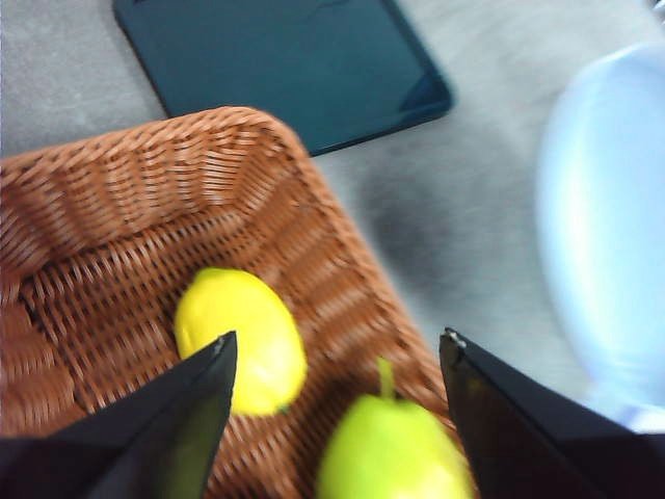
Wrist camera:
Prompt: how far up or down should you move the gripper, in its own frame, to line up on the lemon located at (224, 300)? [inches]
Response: 1.3 inches down

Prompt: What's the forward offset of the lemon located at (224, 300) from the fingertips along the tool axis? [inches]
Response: around 3.7 inches

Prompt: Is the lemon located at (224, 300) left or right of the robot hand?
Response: left

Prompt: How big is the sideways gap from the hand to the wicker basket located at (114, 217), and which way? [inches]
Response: 5.0 inches left

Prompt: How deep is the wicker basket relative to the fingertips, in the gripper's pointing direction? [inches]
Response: around 5.5 inches

